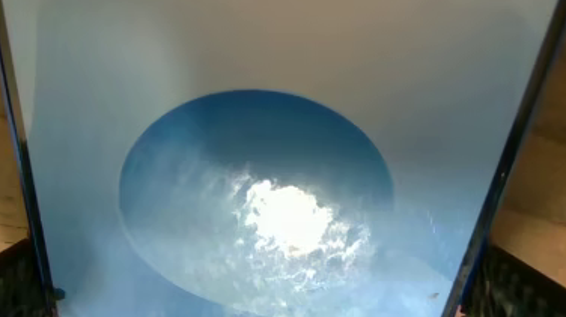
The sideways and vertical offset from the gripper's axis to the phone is 0.3 centimetres to the right and 4.4 centimetres up.
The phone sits 6.9 centimetres from the camera.
